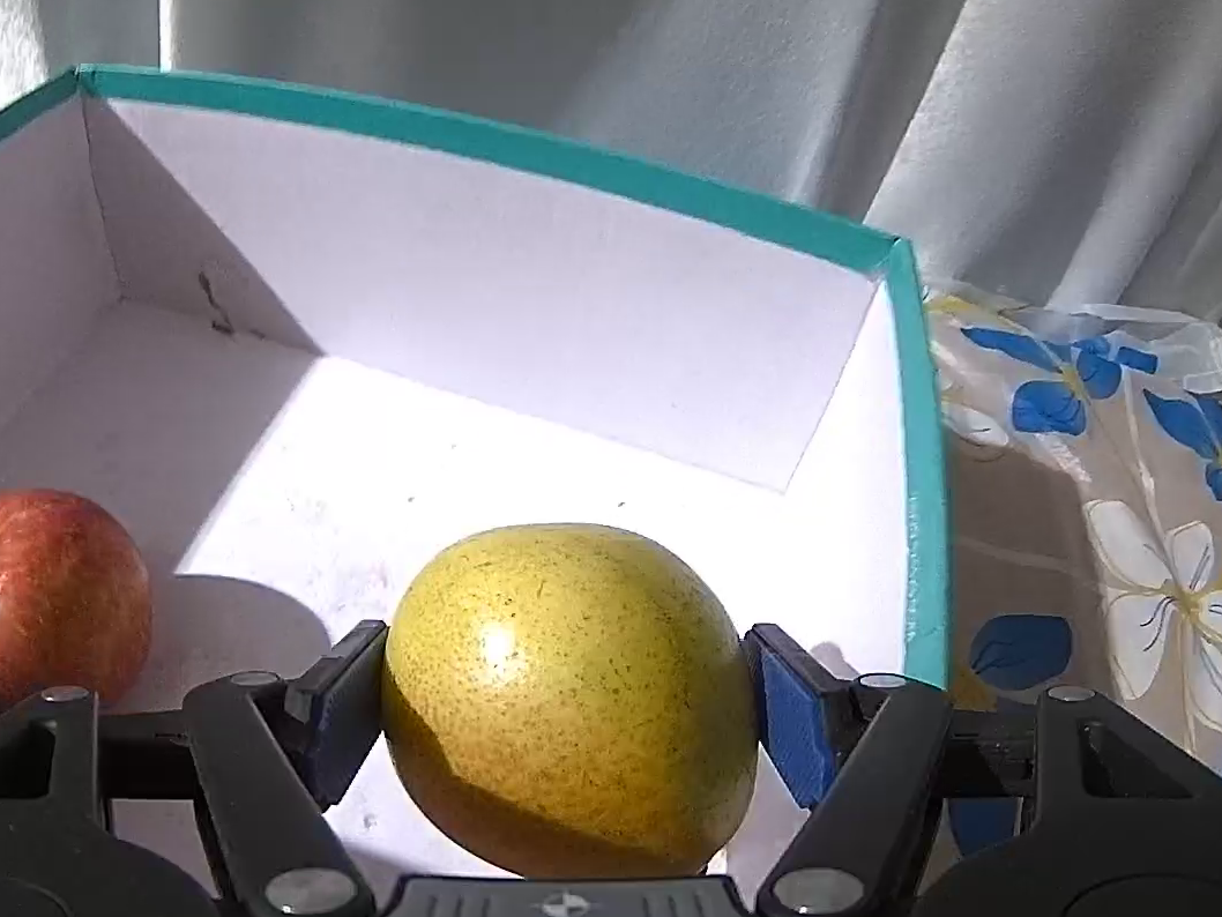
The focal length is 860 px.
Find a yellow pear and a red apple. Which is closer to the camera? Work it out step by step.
Yellow pear: at (568, 698), depth ≈ 10.5 cm
Red apple: at (35, 605), depth ≈ 17.4 cm
Comparison: 10.5 < 17.4
Answer: yellow pear
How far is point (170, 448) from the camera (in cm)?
27.6
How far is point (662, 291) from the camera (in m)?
0.252
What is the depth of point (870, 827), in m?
0.064
